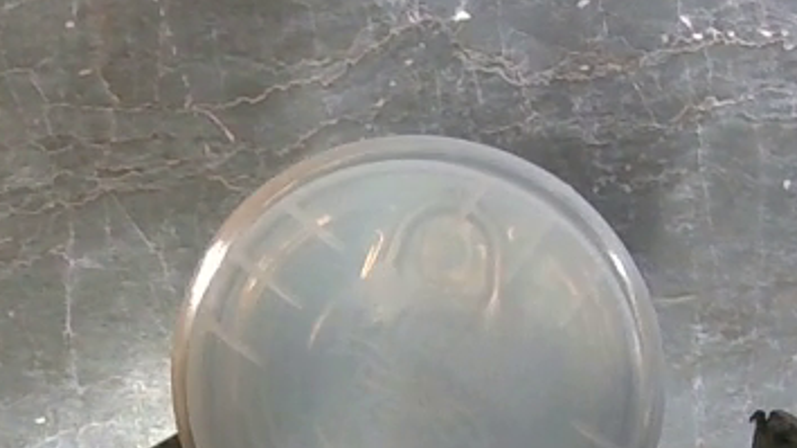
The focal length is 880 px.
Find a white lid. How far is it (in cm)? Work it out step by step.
Pixel: (422, 363)
Edges: (174, 377), (660, 377)
Size in the image = 660 − 174 = 486 px
Physical size ≈ 6.7 cm
Distance from the camera = focal length × physical size / size in the image = 880 × 6.7 / 486 = 12.1 cm
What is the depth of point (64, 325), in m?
0.253
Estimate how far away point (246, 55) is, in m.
0.246
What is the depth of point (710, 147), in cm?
25.4
